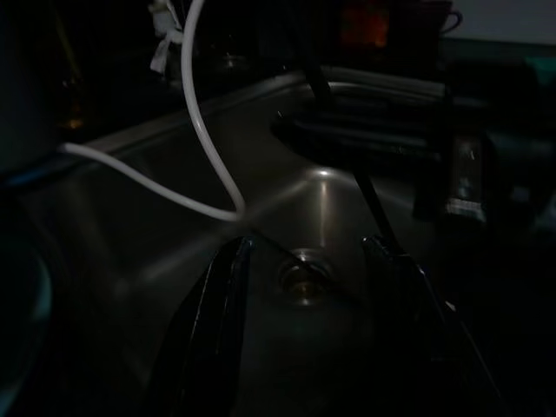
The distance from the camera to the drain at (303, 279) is 53.4 cm.
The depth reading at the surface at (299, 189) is 66.5 cm.
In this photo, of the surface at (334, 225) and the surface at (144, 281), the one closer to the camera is the surface at (144, 281).
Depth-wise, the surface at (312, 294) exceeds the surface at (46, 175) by 12.6 cm.
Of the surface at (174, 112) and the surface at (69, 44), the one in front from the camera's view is the surface at (69, 44).
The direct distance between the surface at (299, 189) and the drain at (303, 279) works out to 19.2 cm.
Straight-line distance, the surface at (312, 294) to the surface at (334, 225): 15.4 cm.
